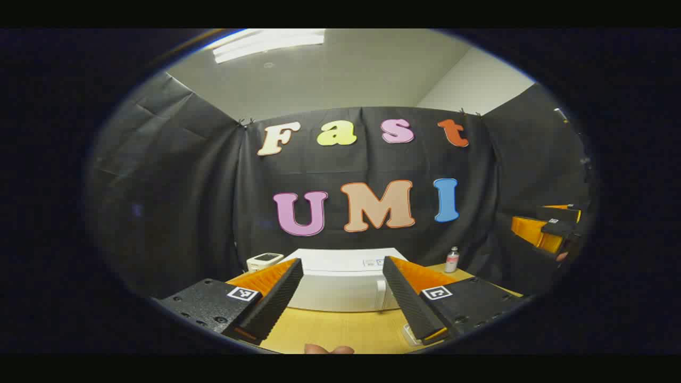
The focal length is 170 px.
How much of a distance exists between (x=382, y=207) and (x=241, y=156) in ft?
2.420

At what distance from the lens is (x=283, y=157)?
2.378 ft

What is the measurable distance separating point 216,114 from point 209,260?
920 millimetres

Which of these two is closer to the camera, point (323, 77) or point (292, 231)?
point (292, 231)

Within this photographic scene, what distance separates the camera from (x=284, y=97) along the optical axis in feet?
3.975

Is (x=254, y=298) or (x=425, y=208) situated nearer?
(x=254, y=298)

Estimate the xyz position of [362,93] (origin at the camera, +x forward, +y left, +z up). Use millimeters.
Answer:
(1036, -161, 851)

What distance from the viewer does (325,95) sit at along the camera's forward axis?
1127 mm

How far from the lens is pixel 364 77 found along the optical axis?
1.038m

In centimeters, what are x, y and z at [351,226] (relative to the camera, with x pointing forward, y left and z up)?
(68.7, -4.9, -14.6)

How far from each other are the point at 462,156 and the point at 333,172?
0.653 meters

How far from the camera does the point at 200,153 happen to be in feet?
2.034

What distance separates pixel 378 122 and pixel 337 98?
62.7cm

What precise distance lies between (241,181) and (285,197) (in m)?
0.264

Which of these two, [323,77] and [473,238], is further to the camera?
[323,77]

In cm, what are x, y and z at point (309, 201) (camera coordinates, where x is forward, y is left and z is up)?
(71.4, 13.1, -3.0)

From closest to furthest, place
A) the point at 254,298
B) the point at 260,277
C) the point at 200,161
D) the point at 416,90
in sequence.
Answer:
1. the point at 254,298
2. the point at 260,277
3. the point at 200,161
4. the point at 416,90

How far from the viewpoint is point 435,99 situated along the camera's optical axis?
2.657 feet

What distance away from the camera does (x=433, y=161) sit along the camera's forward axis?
26.97 inches

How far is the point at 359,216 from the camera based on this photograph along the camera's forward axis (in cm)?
68.8

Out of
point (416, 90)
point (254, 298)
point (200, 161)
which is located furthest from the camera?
point (416, 90)

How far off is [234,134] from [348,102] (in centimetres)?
81.2

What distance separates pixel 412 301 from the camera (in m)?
0.068
